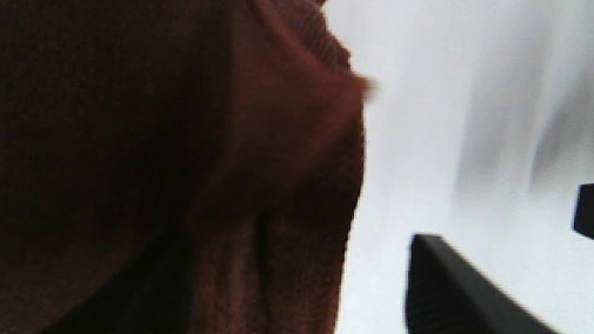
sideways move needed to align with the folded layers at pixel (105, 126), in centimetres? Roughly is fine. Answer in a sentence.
The TCP must translate sideways to align with the folded layers at pixel (105, 126), by 4cm left.
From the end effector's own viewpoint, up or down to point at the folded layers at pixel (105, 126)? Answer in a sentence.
Judging by the wrist camera, the tool tip reaches alignment with the folded layers at pixel (105, 126) by moving up.
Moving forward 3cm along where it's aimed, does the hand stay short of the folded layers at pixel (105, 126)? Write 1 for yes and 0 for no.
0
